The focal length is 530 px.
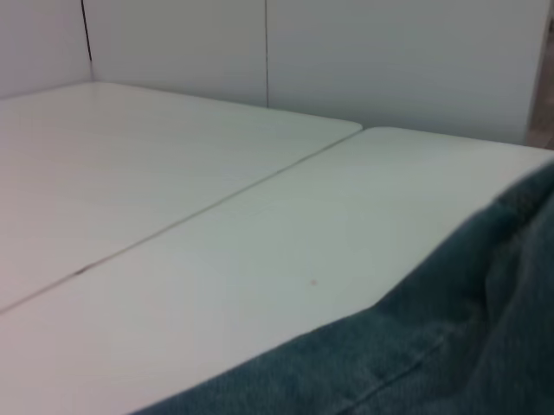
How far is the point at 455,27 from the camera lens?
673 millimetres

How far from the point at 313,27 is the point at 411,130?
8.41 inches

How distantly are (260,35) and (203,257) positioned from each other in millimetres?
525

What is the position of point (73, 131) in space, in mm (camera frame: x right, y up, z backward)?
(-272, 108, -729)

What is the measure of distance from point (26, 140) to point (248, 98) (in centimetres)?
35.2

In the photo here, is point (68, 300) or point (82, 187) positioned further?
point (82, 187)

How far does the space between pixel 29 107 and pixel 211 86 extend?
297 millimetres

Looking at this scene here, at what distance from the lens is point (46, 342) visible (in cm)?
31.5

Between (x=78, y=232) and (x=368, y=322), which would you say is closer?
(x=368, y=322)

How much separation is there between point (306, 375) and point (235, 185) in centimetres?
28.9

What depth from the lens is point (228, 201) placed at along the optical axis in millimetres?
501

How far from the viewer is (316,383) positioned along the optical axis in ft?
0.904

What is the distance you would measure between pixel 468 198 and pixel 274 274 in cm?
22.5

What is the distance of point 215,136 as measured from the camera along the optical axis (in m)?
0.701

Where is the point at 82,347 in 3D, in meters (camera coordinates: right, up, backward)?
(-0.110, -0.080, -0.311)

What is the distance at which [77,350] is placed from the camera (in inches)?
12.13

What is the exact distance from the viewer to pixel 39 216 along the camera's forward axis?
18.86 inches

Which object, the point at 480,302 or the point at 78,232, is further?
the point at 78,232

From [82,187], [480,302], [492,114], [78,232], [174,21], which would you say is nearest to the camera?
[480,302]

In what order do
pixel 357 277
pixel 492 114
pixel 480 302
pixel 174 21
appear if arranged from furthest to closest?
pixel 174 21
pixel 492 114
pixel 357 277
pixel 480 302

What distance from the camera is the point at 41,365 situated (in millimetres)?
297

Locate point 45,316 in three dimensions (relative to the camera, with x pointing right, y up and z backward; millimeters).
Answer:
(-144, -67, -339)

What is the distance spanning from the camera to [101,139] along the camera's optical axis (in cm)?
69.3
